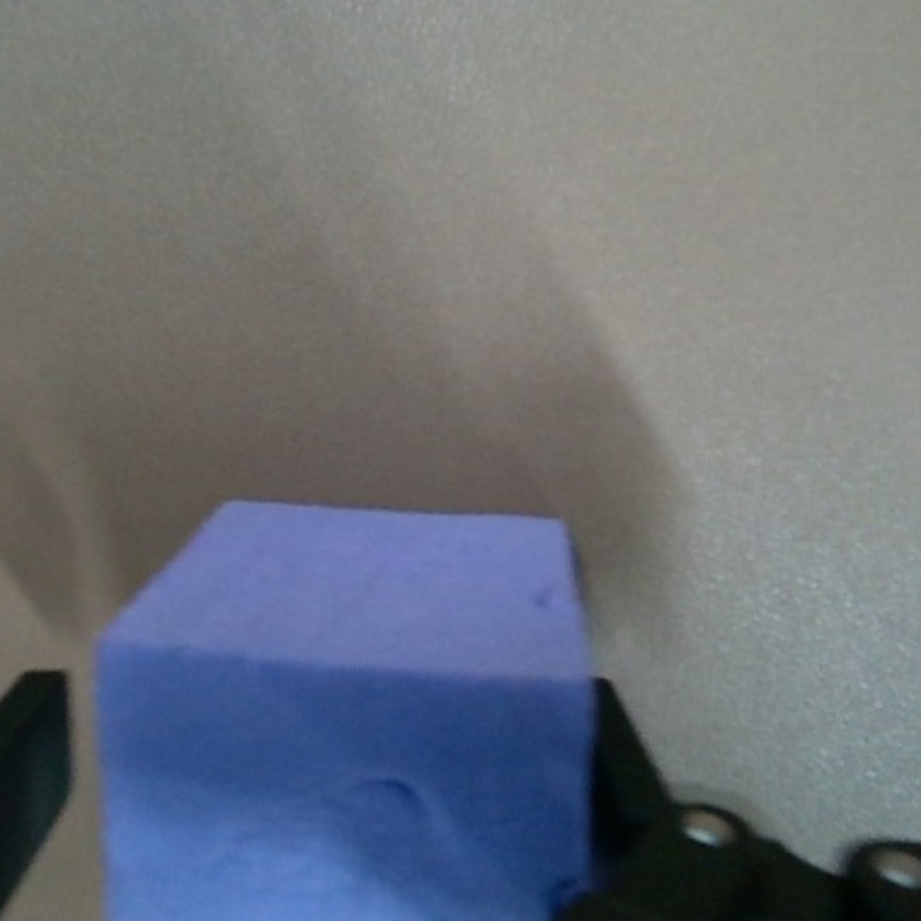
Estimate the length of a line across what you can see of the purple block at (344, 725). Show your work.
Actual size ≈ 5.8 cm
Opposite edges: (100, 725), (592, 725)
Size in the image = 592 − 100 = 492 px
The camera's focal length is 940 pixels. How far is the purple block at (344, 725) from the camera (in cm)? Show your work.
Distance = focal length × actual size / size in the image = 940 × 5.8 / 492 = 11.1 cm
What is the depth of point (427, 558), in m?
0.141
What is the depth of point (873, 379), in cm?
15.1
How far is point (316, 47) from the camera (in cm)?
15.5
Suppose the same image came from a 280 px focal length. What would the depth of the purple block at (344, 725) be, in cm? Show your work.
Distance = focal length × actual size / size in the image = 280 × 5.8 / 492 = 3.3 cm
